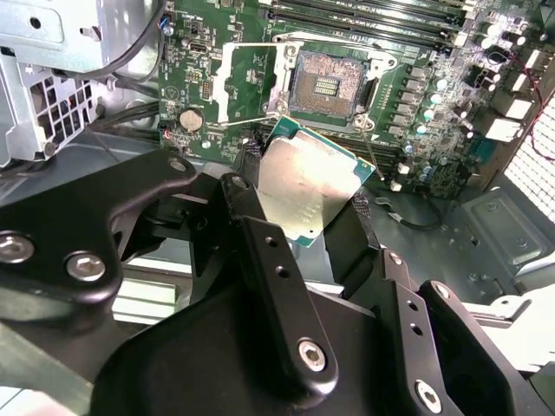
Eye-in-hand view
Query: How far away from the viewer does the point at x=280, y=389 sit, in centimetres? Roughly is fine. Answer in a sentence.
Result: In camera coordinates, the point at x=280, y=389 has a depth of 6 cm.
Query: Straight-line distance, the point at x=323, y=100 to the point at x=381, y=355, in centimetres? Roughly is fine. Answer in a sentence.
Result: As the crow flies, the point at x=323, y=100 to the point at x=381, y=355 is 25 cm.
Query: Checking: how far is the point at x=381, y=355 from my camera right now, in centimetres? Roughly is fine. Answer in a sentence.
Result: From the viewpoint of this photo, the point at x=381, y=355 is 8 cm away.
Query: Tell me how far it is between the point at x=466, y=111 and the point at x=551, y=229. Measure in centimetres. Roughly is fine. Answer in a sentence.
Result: The 3D distance between the point at x=466, y=111 and the point at x=551, y=229 comes to 12 cm.
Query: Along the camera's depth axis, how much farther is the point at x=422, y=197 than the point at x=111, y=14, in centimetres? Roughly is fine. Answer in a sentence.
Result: The point at x=422, y=197 sits deeper in the scene than the point at x=111, y=14, by 8 cm.
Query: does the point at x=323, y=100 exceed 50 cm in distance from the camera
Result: nope
